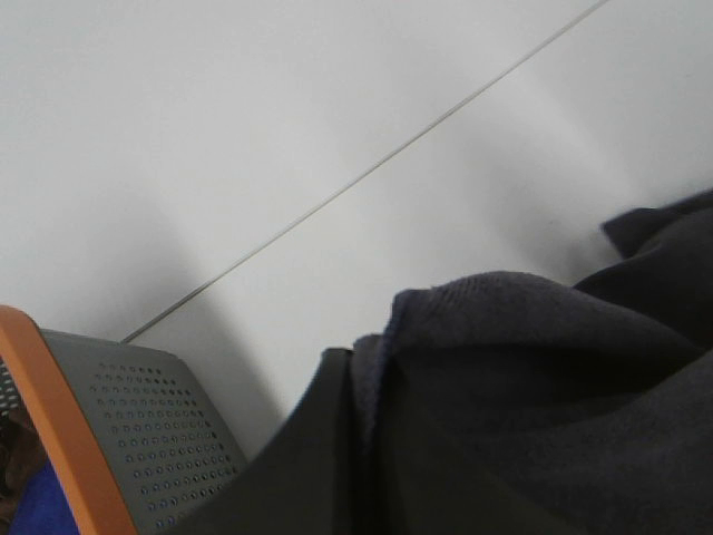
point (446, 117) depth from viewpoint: 46.7 centimeters
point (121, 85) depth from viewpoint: 59.5 centimeters
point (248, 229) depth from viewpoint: 50.0 centimeters
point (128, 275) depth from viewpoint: 53.0 centimeters
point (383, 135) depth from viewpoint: 47.8 centimeters
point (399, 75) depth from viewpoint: 48.7 centimeters
